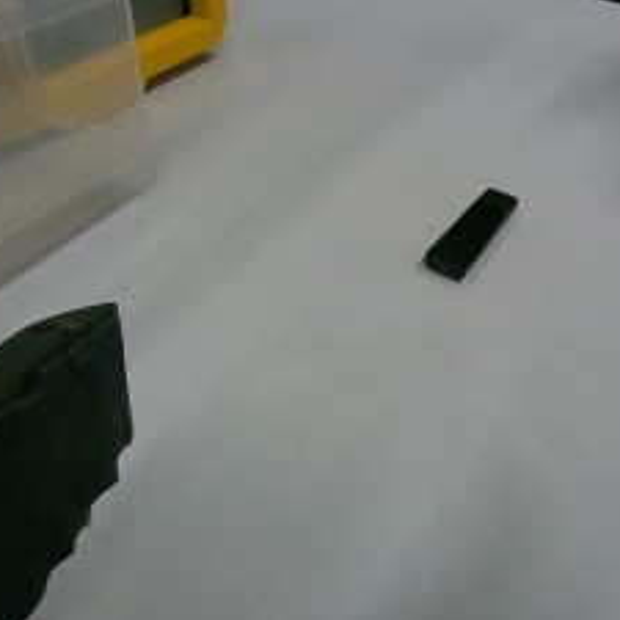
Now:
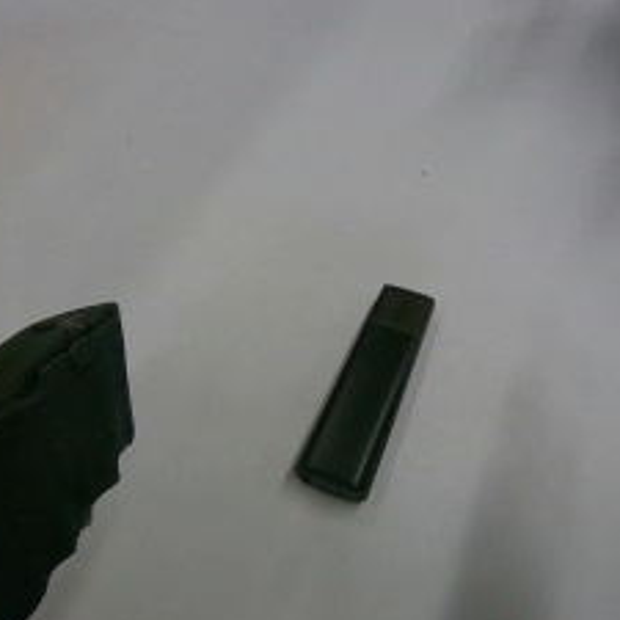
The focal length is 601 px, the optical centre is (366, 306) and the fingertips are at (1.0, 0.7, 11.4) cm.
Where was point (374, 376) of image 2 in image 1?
[475, 225]
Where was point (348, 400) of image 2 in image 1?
[457, 232]
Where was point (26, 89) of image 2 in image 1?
[270, 68]
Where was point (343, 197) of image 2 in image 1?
[465, 148]
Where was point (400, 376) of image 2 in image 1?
[492, 227]
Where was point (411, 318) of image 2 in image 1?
[503, 205]
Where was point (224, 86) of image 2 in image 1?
[397, 81]
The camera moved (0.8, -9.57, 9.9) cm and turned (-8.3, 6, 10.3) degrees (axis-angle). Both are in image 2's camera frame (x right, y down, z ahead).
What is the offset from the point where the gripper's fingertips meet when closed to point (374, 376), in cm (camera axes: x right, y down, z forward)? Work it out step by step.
In image 1: (475, 225)
Lens distortion: small
With the camera's turn undone = (475, 225) rotated by (8.3, -6, -10.3) degrees = (389, 123)
Parallax in y = 123 - 376 = -253 px
Pixels from centre = 123 - 306 = -183 px
Depth = (focal length * move down - pixels from centre * move ahead) / parallax = (601 * (-9.57) - (-183) * 9.9) / (-253) = (-5751.57 - (-1811.7)) / (-253) = -3939.87 / (-253) = 15.6 cm
Right of the camera = (x - centre x) * depth / focal length = (374 - 366) * 15.6 / 601 = 0.2 cm
Down from the camera = (y - centre y) * depth / focal length = (376 - 306) * 15.6 / 601 = 1.8 cm
Offset = (right, down, depth) - fingertips = (0.2, 1.8, 15.6) - (1.0, 0.7, 11.4) = (-0.8, 1.1, 4.2) cm
Between the fingers? no
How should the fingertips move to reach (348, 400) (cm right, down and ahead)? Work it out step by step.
In image 1: (457, 232)
Lens distortion: small
With the camera's turn undone = (457, 232) rotated by (8.3, -6, -10.3) degrees = (373, 133)
Parallax in y = 133 - 400 = -267 px
Pixels from centre = 133 - 306 = -173 px
Depth = (focal length * move down - pixels from centre * move ahead) / parallax = (601 * (-9.57) - (-173) * 9.9) / (-267) = (-5751.57 - (-1712.7)) / (-267) = -4038.87 / (-267) = 15.1 cm
Right of the camera = (x - centre x) * depth / focal length = (348 - 366) * 15.1 / 601 = -0.5 cm
Down from the camera = (y - centre y) * depth / focal length = (400 - 306) * 15.1 / 601 = 2.4 cm
Offset = (right, down, depth) - fingertips = (-0.5, 2.4, 15.1) - (1.0, 0.7, 11.4) = (-1.5, 1.7, 3.7) cm
Between the fingers? no
